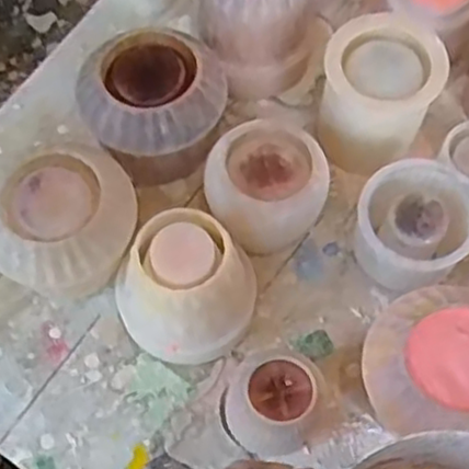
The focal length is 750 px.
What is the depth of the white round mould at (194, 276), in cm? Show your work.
Endpoints: (186, 208), (186, 365)
Real size: about 12.9 cm
Apparent size = 365 - 208 = 157 px
Depth = focal length * real size / apparent size = 750 * 12.9 / 157 = 61.6 cm
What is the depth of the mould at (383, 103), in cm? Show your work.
Endpoints: (370, 13), (370, 175)
Real size: about 14.5 cm
Apparent size = 175 - 13 = 162 px
Depth = focal length * real size / apparent size = 750 * 14.5 / 162 = 67.1 cm
